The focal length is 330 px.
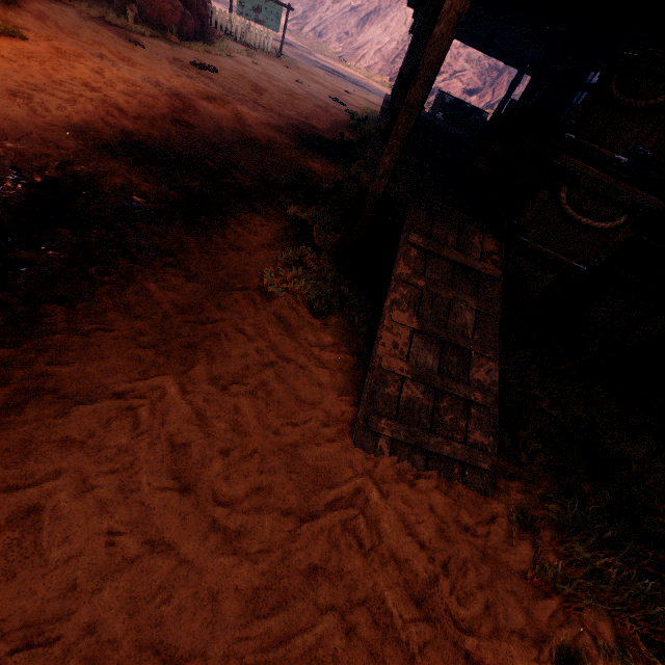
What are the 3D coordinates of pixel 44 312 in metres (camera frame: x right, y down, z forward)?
(-1.90, -0.13, 2.19)

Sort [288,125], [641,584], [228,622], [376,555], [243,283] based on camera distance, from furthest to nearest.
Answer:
[288,125] → [243,283] → [641,584] → [376,555] → [228,622]

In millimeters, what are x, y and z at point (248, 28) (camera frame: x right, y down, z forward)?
(-4438, -16125, 17641)

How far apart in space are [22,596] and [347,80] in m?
30.1

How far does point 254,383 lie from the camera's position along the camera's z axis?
2328 millimetres

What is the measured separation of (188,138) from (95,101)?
1.46 m

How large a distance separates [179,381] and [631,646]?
3024mm

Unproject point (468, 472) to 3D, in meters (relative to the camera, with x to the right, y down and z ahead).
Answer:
(0.97, 0.99, 2.37)

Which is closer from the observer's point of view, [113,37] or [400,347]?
[400,347]

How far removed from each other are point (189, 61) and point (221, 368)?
451 inches

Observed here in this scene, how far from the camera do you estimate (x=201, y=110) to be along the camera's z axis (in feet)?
21.6

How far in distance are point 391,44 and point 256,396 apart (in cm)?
5186

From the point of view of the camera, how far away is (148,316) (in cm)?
246

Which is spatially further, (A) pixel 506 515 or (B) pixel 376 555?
(A) pixel 506 515

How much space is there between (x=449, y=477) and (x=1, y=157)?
4.99 m

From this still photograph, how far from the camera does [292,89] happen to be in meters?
12.4

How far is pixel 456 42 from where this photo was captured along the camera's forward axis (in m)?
36.8

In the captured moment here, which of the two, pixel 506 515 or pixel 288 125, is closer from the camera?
pixel 506 515

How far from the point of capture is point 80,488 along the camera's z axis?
5.18ft

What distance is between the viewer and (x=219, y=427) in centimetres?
201

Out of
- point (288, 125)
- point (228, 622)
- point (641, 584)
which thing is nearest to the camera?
point (228, 622)

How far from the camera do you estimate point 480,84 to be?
35812mm

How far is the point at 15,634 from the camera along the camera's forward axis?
1.21 meters
